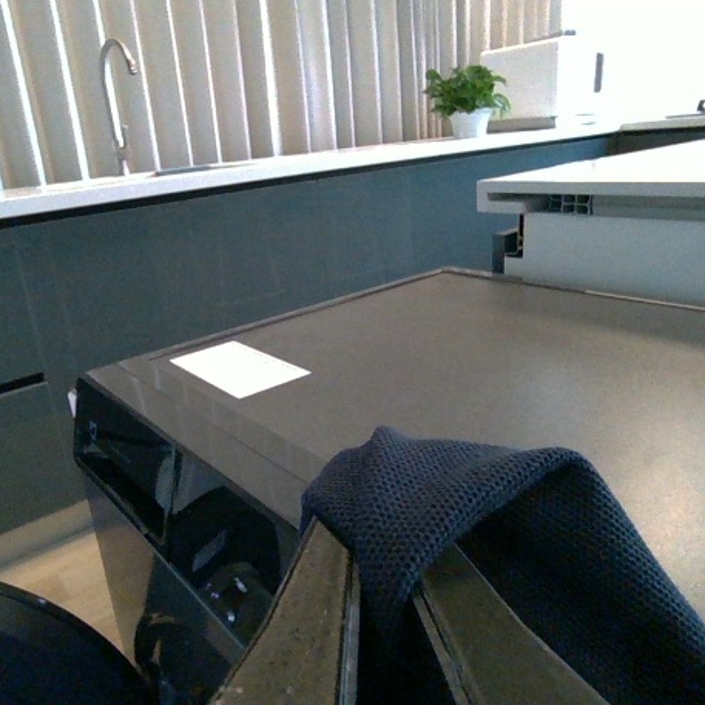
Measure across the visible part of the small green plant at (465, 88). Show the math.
Actual size ≈ 16.0 cm
Edge pixels: (464, 69), (467, 112)
Size in pixels = √((467 - 464)² + (112 - 69)²) = 43 px
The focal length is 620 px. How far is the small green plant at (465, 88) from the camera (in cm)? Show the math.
Distance = focal length × actual size / size in pixels = 620 × 16.0 / 43 = 230.7 cm
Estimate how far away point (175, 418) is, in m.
0.453
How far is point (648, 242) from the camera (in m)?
0.646
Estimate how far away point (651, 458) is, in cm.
35.0
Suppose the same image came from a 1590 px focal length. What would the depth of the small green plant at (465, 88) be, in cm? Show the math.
Distance = focal length × actual size / size in pixels = 1590 × 16.0 / 43 = 591.6 cm
